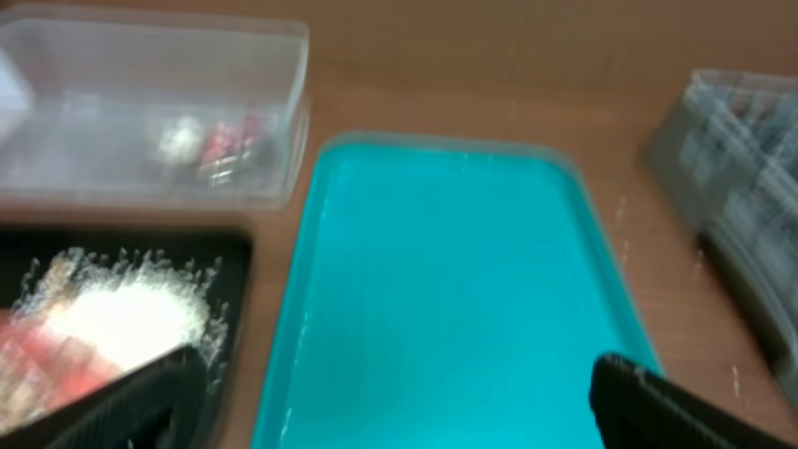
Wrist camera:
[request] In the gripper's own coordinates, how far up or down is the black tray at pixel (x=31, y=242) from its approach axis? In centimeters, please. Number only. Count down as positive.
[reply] 9.7
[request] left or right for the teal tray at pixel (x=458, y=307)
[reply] right
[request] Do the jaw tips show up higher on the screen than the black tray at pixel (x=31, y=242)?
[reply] no
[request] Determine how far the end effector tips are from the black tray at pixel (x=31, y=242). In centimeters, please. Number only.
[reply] 41.4
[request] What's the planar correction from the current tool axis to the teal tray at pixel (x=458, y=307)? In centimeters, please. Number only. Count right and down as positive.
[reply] 5.1, 15.0
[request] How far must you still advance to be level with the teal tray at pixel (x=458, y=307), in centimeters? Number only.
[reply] 21.8
